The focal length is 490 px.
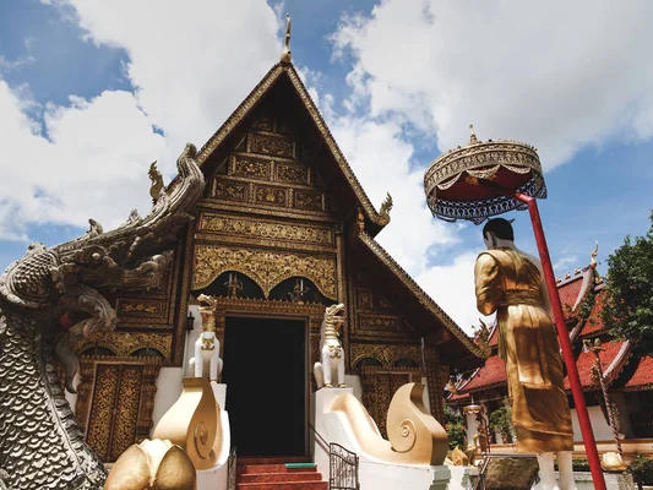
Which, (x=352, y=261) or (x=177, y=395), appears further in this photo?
(x=352, y=261)

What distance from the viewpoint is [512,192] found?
2.88 meters

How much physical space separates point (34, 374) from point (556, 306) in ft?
11.9

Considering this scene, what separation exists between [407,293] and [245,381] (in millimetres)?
4350

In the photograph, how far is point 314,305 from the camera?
6579mm

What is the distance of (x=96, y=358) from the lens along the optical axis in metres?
5.53

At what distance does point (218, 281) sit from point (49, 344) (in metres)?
2.53

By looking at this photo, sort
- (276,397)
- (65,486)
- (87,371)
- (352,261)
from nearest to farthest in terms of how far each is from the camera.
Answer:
(65,486) → (87,371) → (352,261) → (276,397)

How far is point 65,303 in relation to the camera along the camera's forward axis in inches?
162

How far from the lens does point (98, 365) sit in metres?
5.54

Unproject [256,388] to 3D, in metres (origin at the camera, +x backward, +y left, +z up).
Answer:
(-9.40, 1.33, -2.74)

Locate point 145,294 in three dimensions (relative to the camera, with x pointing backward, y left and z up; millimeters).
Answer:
(-5997, 2202, -602)

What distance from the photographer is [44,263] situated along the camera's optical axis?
3.92m

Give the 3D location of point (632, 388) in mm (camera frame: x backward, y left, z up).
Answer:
(-11217, -6984, -3281)

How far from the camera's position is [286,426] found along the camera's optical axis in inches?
349

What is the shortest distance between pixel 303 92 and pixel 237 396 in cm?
570

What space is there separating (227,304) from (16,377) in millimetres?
2790

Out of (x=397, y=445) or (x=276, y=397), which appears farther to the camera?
(x=276, y=397)

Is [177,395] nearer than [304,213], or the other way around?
[177,395]

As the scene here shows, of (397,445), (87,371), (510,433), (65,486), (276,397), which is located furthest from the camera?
(510,433)

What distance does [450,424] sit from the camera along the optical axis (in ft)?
60.3

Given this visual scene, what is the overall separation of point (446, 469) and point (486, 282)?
1768mm

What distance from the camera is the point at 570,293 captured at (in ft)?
48.6
